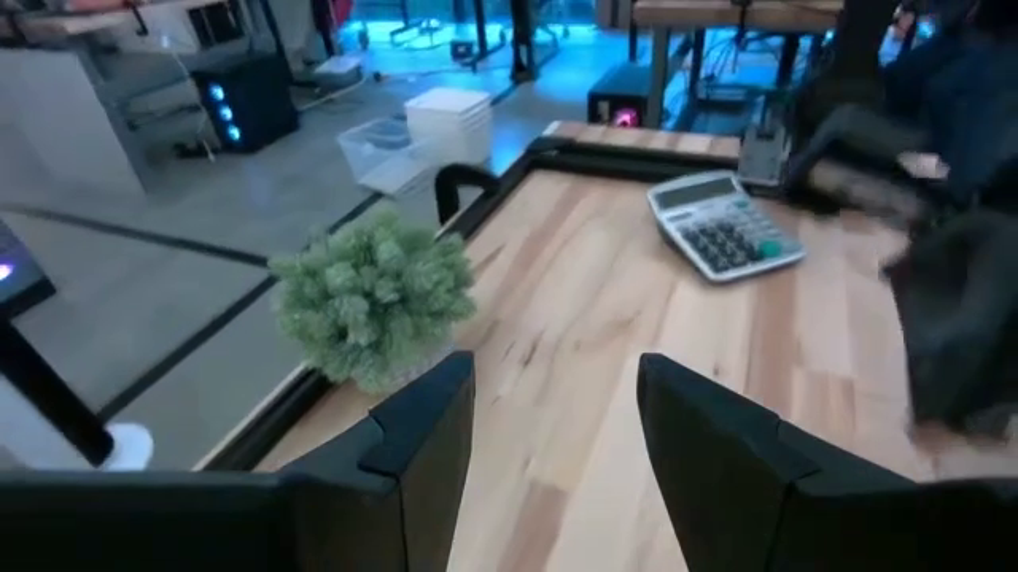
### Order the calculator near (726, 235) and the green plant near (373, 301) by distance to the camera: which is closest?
The green plant is in front.

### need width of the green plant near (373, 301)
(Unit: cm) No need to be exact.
I'd put it at 14 centimetres.

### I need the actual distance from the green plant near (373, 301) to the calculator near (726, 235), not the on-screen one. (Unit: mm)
Around 390 millimetres.

